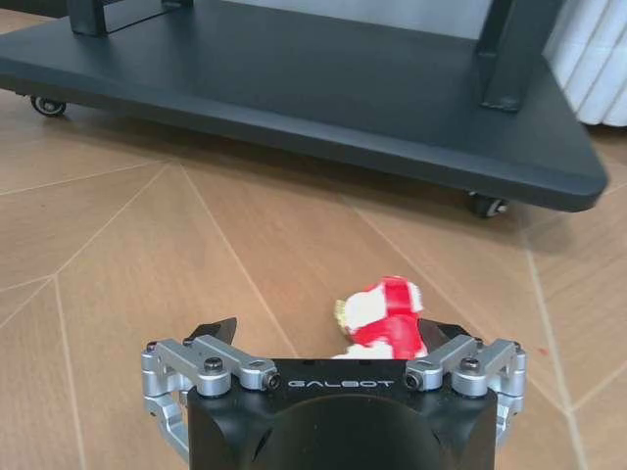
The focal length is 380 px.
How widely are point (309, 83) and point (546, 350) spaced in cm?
35.3

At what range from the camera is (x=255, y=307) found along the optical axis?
311 mm

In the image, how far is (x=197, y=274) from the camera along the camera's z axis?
0.33 m

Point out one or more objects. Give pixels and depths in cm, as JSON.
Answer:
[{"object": "packet", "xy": [383, 316], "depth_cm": 25.4}]

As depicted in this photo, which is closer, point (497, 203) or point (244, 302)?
point (244, 302)

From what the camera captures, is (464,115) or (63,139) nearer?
(464,115)

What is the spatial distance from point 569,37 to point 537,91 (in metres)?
0.14

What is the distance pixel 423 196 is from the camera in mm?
440

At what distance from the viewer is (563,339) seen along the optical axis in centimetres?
30.9

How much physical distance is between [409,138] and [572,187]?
144mm

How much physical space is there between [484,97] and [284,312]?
0.32 metres

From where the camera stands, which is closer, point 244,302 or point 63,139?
point 244,302

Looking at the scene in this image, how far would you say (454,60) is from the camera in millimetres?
535

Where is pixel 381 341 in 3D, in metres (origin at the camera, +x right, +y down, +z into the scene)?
(0.047, 0.066, 0.243)

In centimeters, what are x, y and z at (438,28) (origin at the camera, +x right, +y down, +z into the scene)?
(23.1, -37.1, 67.2)

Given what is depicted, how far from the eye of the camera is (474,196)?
408 millimetres

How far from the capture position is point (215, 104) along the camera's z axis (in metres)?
0.39

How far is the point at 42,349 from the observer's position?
0.889 feet
